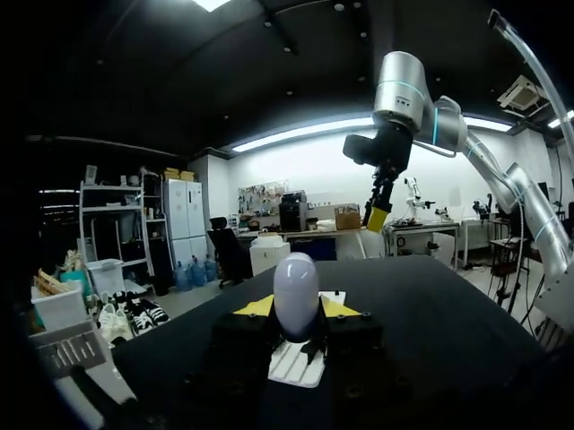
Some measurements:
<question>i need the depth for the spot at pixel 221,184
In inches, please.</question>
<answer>154.8 inches</answer>
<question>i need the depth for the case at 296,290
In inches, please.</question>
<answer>3.7 inches</answer>
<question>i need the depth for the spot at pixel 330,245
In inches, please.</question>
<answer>120.0 inches</answer>
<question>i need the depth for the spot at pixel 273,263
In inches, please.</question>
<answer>95.7 inches</answer>
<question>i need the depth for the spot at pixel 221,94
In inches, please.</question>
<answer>101.0 inches</answer>
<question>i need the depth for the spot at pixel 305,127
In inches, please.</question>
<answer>111.8 inches</answer>
